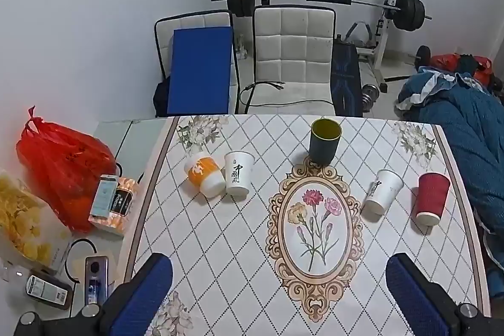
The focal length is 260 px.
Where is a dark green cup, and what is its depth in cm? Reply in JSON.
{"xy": [326, 132], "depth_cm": 60.6}
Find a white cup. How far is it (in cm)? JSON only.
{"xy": [388, 183], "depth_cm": 54.4}
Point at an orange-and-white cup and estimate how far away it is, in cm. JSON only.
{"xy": [201, 168], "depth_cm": 55.8}
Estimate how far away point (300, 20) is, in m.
1.064
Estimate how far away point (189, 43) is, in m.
1.056
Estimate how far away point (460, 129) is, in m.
1.257
